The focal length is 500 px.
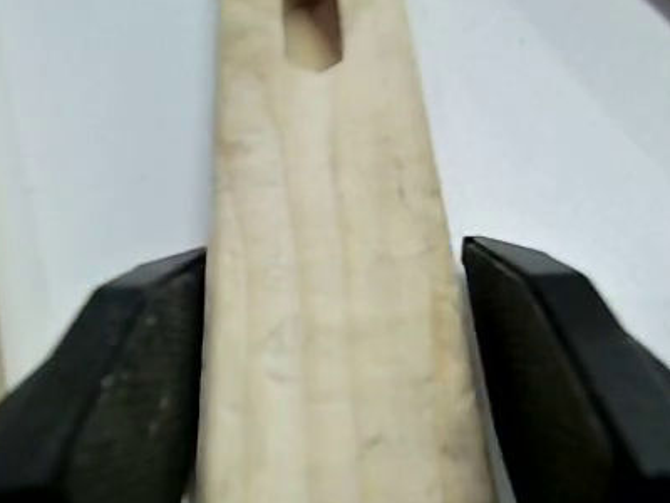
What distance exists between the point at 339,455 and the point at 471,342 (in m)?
0.032

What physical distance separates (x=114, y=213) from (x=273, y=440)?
0.205 ft

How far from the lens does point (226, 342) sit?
7.8 cm

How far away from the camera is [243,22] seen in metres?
0.101

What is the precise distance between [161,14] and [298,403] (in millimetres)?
106

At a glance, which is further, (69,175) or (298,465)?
(69,175)

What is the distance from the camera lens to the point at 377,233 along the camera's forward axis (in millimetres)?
84

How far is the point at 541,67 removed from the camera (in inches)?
4.64

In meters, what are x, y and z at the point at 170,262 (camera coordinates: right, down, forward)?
(-0.026, 0.002, 0.080)

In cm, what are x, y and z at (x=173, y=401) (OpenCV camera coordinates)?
(-2.3, 2.2, 7.2)

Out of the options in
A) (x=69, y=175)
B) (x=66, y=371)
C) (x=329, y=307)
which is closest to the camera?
(x=66, y=371)

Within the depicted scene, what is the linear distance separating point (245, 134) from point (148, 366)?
4.6 cm

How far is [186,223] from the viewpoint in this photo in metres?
0.107

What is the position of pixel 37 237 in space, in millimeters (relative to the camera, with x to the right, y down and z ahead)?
(-63, -3, 104)

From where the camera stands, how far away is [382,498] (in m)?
0.070

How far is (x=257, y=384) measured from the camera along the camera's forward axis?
76 millimetres

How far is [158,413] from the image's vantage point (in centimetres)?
6.7

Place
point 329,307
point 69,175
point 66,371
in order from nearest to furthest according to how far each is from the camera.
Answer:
point 66,371, point 329,307, point 69,175

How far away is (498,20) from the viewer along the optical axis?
0.403 ft

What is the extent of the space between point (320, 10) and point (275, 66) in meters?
0.023

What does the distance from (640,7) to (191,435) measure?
0.136m

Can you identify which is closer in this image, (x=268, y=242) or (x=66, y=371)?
(x=66, y=371)

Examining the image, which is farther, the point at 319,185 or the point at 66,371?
the point at 319,185
